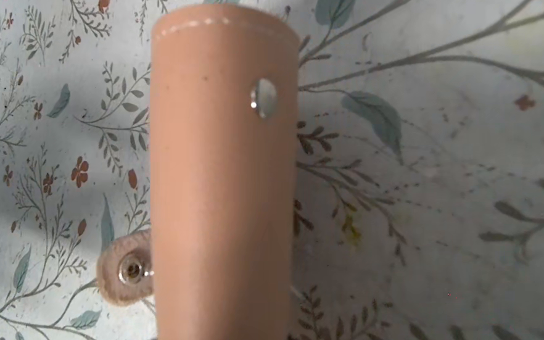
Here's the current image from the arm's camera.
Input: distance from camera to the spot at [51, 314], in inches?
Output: 9.3 inches
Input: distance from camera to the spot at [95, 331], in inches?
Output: 8.4 inches
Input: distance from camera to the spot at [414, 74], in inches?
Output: 5.2 inches
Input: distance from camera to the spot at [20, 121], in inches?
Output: 10.8 inches
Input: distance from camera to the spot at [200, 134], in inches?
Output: 2.7 inches
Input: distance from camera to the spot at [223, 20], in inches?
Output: 2.7 inches
